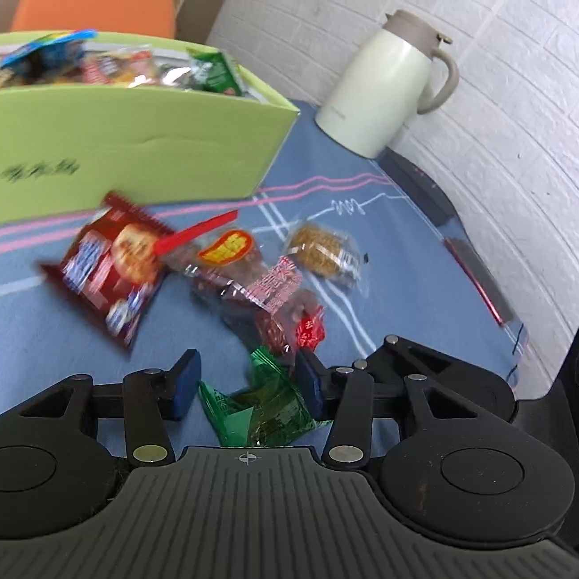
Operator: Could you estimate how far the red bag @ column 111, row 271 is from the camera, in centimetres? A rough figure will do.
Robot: 15
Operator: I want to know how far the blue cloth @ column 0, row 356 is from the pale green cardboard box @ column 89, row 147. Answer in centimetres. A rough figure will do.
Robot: 12
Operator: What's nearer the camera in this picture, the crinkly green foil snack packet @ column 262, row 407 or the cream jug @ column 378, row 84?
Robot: crinkly green foil snack packet
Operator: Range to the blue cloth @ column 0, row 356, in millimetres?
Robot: 124
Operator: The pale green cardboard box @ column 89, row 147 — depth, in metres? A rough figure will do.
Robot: 0.16
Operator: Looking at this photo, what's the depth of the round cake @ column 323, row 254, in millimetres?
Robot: 241
